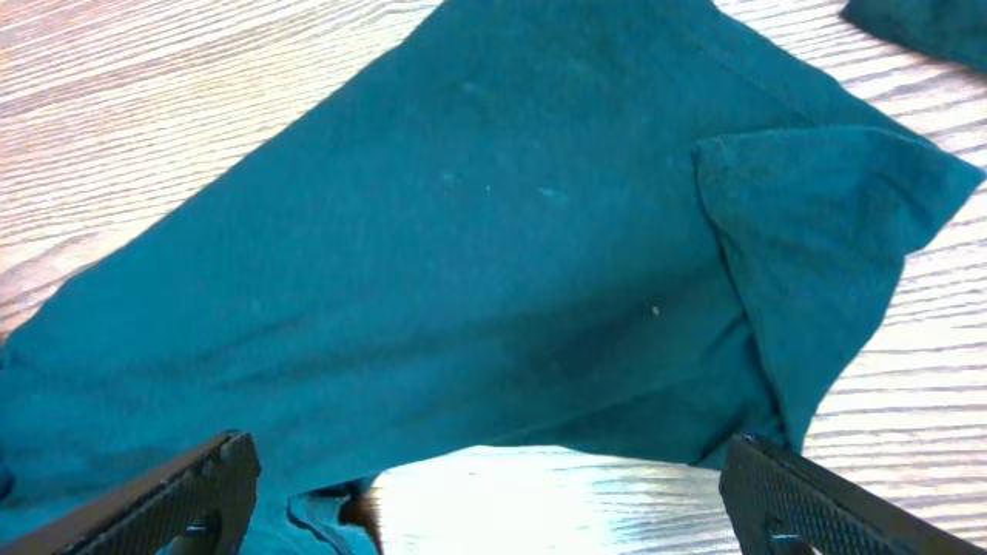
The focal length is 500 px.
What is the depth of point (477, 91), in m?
0.256
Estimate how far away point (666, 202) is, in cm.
24.0
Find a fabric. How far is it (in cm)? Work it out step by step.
Pixel: (560, 245)
Edges: (414, 32), (512, 445)
Span in the image = √((512 − 414)² + (445 − 32)²) = 424 px
Real span ≈ 21.9 cm
Distance = focal length × real span / span in the image = 500 × 21.9 / 424 = 25.8 cm
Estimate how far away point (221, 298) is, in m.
0.281
